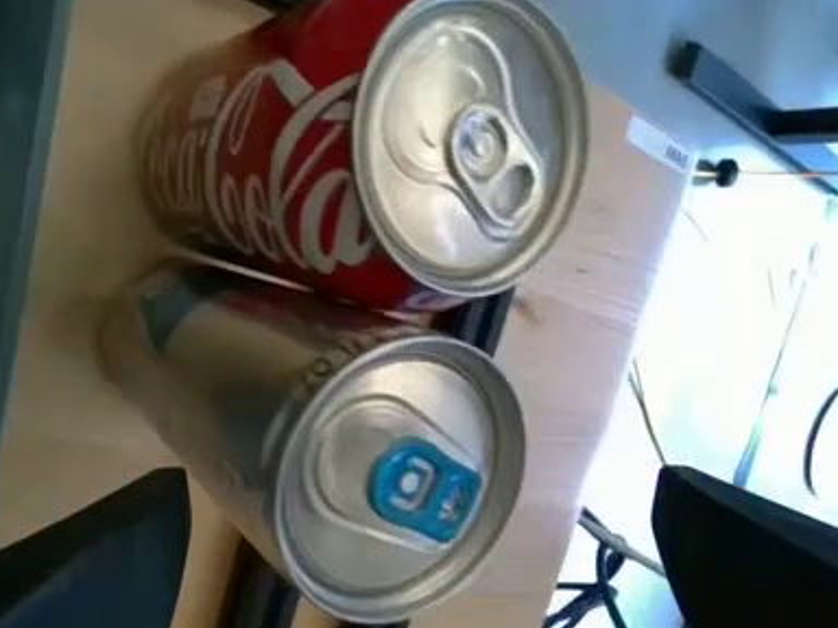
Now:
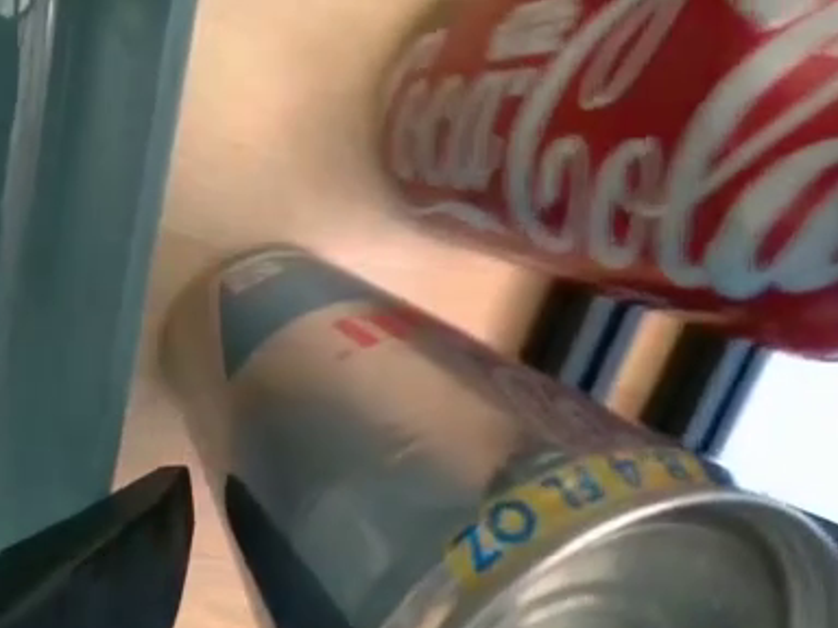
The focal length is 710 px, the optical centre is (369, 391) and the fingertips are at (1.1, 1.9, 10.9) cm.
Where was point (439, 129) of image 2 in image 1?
[171, 172]
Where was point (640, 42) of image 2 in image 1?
[247, 111]
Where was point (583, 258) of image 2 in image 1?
[260, 257]
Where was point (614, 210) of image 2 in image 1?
[258, 222]
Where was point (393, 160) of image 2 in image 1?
[153, 195]
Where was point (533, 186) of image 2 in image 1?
[221, 209]
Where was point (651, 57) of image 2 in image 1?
[250, 121]
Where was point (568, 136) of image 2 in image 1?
[226, 173]
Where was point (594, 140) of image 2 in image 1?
[236, 175]
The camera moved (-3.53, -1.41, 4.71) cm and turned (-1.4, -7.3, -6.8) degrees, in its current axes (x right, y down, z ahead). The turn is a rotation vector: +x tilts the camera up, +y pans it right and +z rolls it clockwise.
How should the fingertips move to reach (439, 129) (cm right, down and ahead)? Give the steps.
Same point in image 1: (171, 172)
Lens distortion: small
Without the rotation = (171, 172) rotated by (1.4, 7.3, 6.8) degrees = (292, 142)
Disparity in x = 292 - 439 = -147 px
Pixels from centre = 292 - 369 = -77 px
Depth = (focal length × move right - pixels from centre × move ahead) / disparity = (710 × (-3.53) - (-77) × 4.71) / (-147) = (-2506.3 - (-362.67)) / (-147) = -2143.63 / (-147) = 14.6 cm
Right of the camera = (x - centre x) × depth / focal length = (439 - 369) × 14.6 / 710 = 1.4 cm
Down from the camera = (y - centre y) × depth / focal length = (129 - 391) × 14.6 / 710 = -5.4 cm
From the fingertips = (right, down, depth) - fingertips = (1.4, -5.4, 14.6) - (1.1, 1.9, 10.9) = (0.3, -7.3, 3.7) cm
Between the fingers? no
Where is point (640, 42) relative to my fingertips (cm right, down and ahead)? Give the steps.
Same point in image 1: (247, 111)
Lens distortion: small
Without the rotation = (247, 111) rotated by (1.4, 7.3, 6.8) degrees = (372, 87)
Disparity in x = 372 - 640 = -268 px
Pixels from centre = 372 - 369 = 3 px
Depth = (focal length × move right - pixels from centre × move ahead) / disparity = (710 × (-3.53) - 3 × 4.71) / (-268) = (-2506.3 - 14.13) / (-268) = -2520.43 / (-268) = 9.4 cm
Right of the camera = (x - centre x) × depth / focal length = (640 - 369) × 9.4 / 710 = 3.6 cm
Down from the camera = (y - centre y) × depth / focal length = (42 - 391) × 9.4 / 710 = -4.6 cm
From the fingertips = (right, down, depth) - fingertips = (3.6, -4.6, 9.4) - (1.1, 1.9, 10.9) = (2.5, -6.5, -1.5) cm
Between the fingers? no
